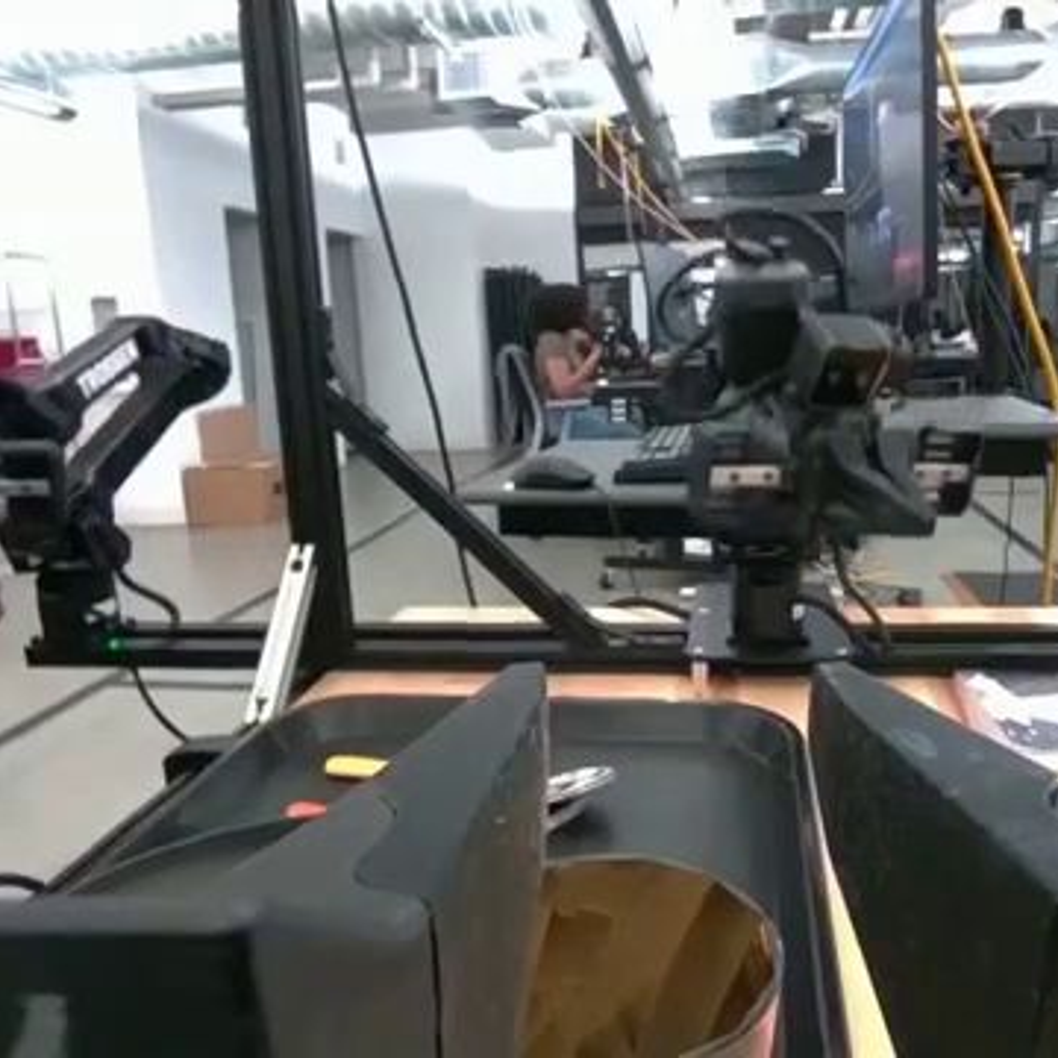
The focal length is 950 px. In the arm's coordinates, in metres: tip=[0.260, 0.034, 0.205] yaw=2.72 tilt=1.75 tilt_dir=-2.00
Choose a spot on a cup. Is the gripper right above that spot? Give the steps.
Cup: at (624, 956)
Going straight down, the gripper lands: below the picture
Error right in the picture ≈ -0.005 m
Error up in the picture ≈ 0.147 m
Picture right, in the arm's axes = (cos(yaw), sin(yaw)) = (cos(2.72), sin(2.72)) = (-0.912, 0.409)
Picture up, in the arm's axes = (-sin(yaw), cos(yaw)) = (-0.409, -0.912)
Move = error right × picture right + error up × picture up = -0.005 × (-0.912, 0.409) + 0.147 × (-0.409, -0.912) = (-0.056, -0.136) m
New position = tip + move = (0.260, 0.034) + (-0.056, -0.136) = (0.204, -0.102) m
Distance to move = √((-0.056)² + (-0.136)²) = 0.147 m
Lined up (within 0.02 m)? 0.147 ≥ 0.02, so no
